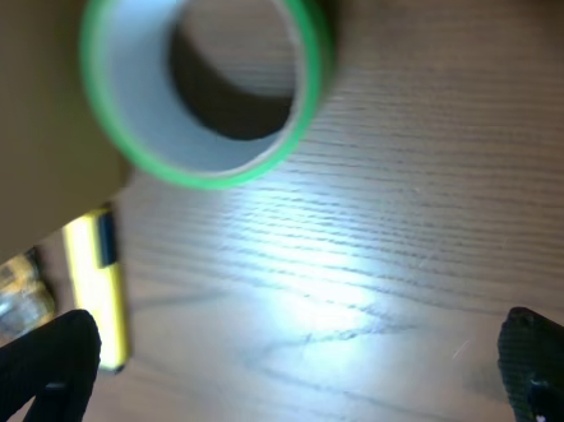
| fingers to the tape roll forward along the gripper's pointing direction | 10 cm |
| the yellow highlighter forward distance from tips along the approach axis | 13 cm |
| alignment offset from the gripper axis to the tape roll | 5 cm to the left, then 1 cm up |
| the yellow highlighter sideways correction | 12 cm to the left |
